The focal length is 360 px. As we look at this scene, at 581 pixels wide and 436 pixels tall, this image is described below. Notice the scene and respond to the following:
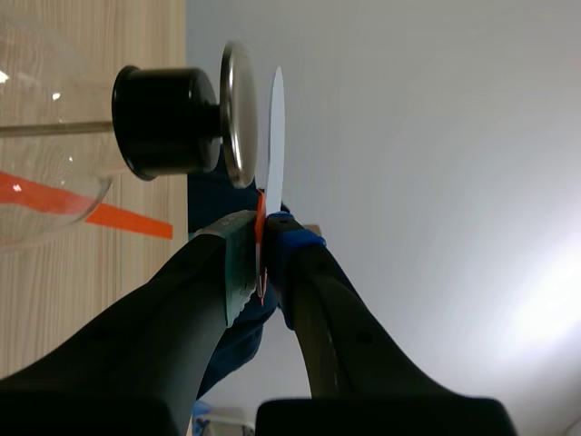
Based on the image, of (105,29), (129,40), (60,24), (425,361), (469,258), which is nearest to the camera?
(60,24)

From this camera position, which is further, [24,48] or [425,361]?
[425,361]

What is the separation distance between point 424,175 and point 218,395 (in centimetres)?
142.1

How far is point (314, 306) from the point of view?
0.079 m

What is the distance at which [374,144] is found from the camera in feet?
3.323

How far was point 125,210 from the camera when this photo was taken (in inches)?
13.58

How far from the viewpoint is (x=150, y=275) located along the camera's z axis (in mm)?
391

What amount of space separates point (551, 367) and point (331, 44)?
1.761 metres

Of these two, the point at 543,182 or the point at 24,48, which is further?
the point at 543,182

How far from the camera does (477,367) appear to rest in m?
1.661

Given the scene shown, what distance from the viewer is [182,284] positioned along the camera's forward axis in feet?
0.257

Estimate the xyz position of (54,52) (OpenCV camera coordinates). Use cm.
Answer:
(-17.5, -11.9, 25.4)

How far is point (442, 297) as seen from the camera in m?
1.374

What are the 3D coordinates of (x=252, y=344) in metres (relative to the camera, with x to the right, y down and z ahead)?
(-0.081, 0.239, 0.660)

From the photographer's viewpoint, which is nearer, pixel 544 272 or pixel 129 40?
pixel 129 40

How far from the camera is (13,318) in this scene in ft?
0.667

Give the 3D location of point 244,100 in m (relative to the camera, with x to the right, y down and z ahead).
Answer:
(-0.018, -0.040, 0.121)

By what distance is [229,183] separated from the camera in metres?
0.607

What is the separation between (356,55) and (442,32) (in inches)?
8.46

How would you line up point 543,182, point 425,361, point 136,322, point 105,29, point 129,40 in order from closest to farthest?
point 136,322 → point 105,29 → point 129,40 → point 543,182 → point 425,361

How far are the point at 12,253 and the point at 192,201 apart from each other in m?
0.363

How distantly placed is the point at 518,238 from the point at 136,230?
1240 millimetres

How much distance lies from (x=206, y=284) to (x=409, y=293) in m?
1.389
